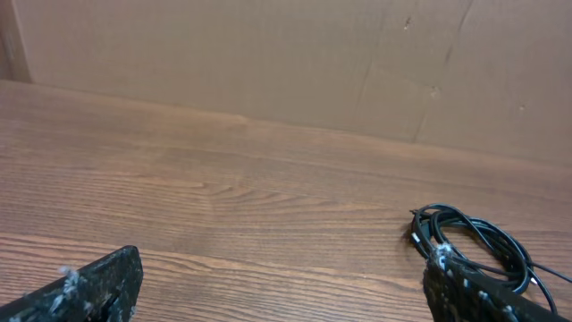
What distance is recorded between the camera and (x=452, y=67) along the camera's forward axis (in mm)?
569

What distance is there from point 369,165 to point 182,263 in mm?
352

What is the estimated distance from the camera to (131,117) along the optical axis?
534 millimetres

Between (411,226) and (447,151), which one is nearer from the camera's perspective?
(411,226)

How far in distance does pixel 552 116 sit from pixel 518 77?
5.24 inches

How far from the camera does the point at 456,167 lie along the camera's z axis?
0.558 meters

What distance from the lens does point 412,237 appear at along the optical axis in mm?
358

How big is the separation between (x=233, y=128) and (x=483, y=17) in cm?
50.2

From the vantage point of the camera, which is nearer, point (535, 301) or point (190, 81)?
point (535, 301)

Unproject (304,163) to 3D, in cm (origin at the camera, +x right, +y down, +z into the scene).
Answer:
(2.9, 0.2, 48.4)

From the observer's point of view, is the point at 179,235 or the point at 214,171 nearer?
the point at 179,235

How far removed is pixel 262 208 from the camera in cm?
37.1

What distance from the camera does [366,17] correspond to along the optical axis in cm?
52.6

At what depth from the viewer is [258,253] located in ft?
1.014

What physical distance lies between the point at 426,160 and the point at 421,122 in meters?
0.104

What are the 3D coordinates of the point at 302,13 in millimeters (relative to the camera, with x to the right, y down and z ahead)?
(28, -269, 525)

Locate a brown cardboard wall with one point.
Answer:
(268, 54)

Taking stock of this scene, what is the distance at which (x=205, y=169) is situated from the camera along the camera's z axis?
42.6 centimetres
